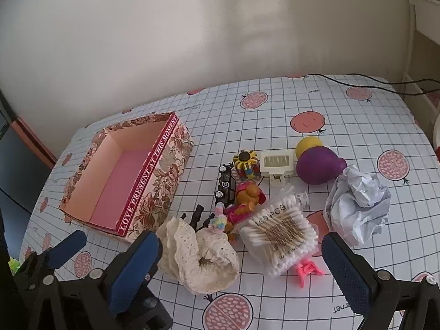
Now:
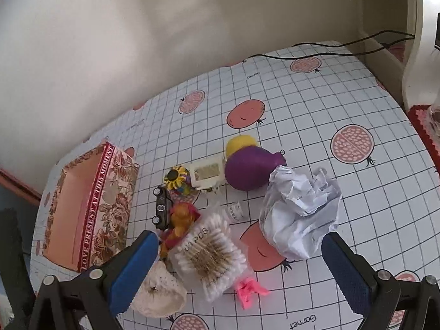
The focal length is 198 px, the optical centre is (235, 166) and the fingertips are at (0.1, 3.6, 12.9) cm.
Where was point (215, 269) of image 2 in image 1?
[289, 242]
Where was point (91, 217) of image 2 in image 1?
[144, 178]
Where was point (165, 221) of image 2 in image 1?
[228, 198]
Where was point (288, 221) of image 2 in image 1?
[350, 211]
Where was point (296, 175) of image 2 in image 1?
[364, 174]
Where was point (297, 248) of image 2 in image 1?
[357, 233]
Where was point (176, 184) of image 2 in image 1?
[247, 165]
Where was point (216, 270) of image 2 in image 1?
[291, 243]
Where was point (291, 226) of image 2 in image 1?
[354, 214]
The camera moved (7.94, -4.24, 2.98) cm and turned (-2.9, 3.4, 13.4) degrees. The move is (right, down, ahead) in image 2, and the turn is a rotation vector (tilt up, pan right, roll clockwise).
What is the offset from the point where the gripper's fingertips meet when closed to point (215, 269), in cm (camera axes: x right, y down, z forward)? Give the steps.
In image 1: (289, 242)
Lens distortion: too large to triangulate
Estimated depth: about 18.3 cm
Right of the camera: about -2.1 cm
Down from the camera: about 10.6 cm
From the fingertips = (right, down, depth) - fingertips = (-2.1, 10.6, 18.3) - (0.1, 3.6, 12.9) = (-2.2, 7.0, 5.4) cm
If I closed now, would that point be between the fingertips? no
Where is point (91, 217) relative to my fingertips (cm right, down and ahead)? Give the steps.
In image 1: (144, 178)
Lens distortion: too large to triangulate
Estimated depth: about 24.0 cm
Right of the camera: about -22.4 cm
Down from the camera: about 7.9 cm
From the fingertips = (right, down, depth) - fingertips = (-22.4, 7.9, 24.0) - (0.1, 3.6, 12.9) = (-22.5, 4.3, 11.1) cm
If I closed now, would that point be between the fingertips? no
